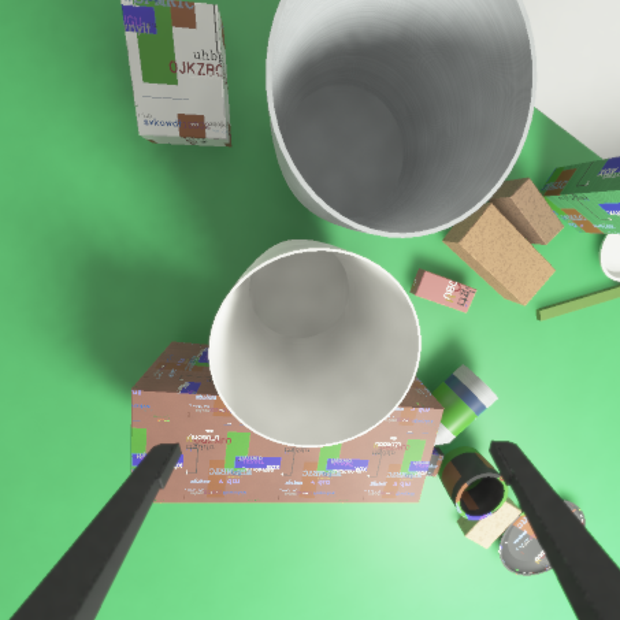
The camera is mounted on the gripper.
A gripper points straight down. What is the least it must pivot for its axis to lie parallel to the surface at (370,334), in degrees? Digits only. 2
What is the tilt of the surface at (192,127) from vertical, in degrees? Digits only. 90
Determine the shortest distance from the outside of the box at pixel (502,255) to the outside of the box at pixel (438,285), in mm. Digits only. 15
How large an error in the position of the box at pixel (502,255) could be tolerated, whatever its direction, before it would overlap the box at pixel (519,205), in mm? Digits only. 8
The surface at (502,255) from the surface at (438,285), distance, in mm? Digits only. 63
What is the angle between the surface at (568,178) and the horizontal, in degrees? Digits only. 90
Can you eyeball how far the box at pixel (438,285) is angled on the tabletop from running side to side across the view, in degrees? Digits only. 19
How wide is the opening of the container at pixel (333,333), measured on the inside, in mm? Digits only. 104
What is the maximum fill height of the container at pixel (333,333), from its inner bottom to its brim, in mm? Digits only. 165
